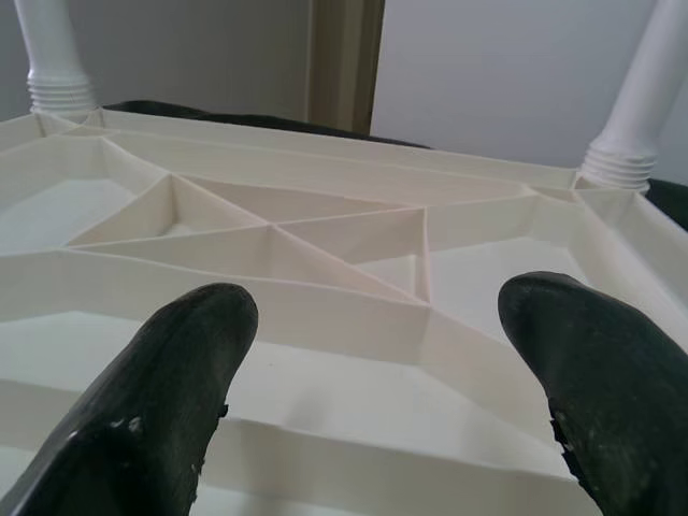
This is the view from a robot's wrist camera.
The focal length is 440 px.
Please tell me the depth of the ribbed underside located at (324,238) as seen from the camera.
0.240 meters
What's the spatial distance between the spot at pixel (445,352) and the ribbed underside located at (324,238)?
0.098 meters
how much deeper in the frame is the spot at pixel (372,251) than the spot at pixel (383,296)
0.063 meters
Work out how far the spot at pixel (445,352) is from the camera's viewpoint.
0.171 meters
